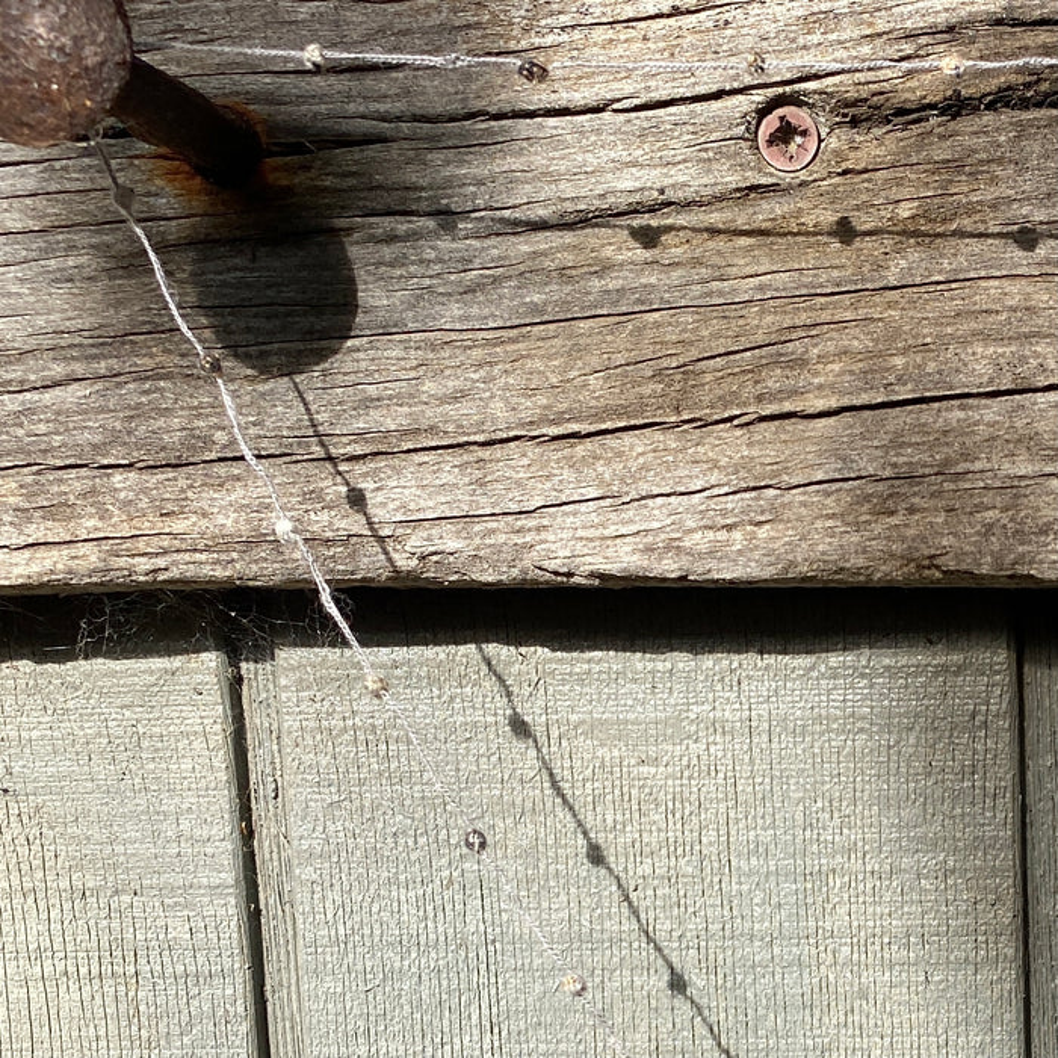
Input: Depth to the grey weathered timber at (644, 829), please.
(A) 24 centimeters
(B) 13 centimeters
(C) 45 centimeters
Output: (A) 24 centimeters
